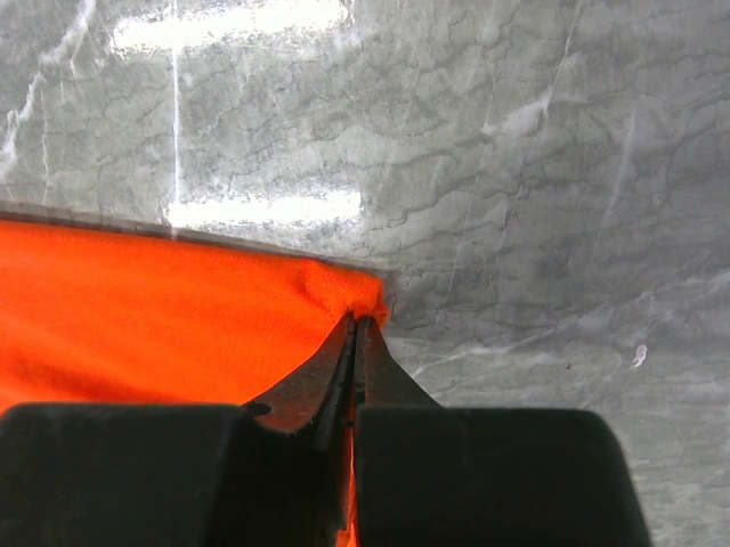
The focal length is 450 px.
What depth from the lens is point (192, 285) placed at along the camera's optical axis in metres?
0.154

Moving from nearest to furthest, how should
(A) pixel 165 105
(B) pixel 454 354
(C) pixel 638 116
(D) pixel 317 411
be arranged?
(D) pixel 317 411 < (C) pixel 638 116 < (A) pixel 165 105 < (B) pixel 454 354

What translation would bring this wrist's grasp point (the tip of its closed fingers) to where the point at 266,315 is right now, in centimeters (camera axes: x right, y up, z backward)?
(-3.2, 0.3, -0.6)

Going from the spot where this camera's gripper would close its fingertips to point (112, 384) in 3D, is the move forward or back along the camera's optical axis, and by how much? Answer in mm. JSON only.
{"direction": "forward", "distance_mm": 35}

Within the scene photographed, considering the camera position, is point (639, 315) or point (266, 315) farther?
point (266, 315)

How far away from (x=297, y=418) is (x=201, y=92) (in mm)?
99

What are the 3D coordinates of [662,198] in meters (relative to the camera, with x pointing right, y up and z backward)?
(0.075, 0.019, -0.116)

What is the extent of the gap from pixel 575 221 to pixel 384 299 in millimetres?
61

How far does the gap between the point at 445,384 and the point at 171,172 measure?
0.115 meters

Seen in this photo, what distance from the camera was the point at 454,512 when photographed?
0.029 metres

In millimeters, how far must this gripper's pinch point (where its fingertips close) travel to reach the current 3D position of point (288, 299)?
25

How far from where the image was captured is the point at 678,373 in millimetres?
140

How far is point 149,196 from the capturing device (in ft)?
0.472

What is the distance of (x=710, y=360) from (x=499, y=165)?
91 millimetres

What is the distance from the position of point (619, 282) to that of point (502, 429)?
4.54 inches

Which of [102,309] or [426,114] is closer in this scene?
[426,114]

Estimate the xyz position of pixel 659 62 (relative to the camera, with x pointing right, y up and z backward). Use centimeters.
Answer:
(6.6, 4.8, -10.2)

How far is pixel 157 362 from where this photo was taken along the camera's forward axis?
17.4 centimetres

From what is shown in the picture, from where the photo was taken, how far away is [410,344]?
0.505 ft

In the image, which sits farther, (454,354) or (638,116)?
(454,354)

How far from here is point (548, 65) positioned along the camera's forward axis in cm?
10.6

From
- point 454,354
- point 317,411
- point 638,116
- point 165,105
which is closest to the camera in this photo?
point 317,411

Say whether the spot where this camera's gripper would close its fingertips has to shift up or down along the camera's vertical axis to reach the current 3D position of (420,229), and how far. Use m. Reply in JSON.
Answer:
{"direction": "up", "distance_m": 0.031}

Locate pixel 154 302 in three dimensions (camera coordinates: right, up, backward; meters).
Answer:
(-0.079, -0.011, -0.160)

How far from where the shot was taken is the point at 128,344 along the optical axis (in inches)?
6.79

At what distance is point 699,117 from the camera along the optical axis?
4.18 inches

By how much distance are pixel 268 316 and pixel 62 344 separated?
9.4 cm
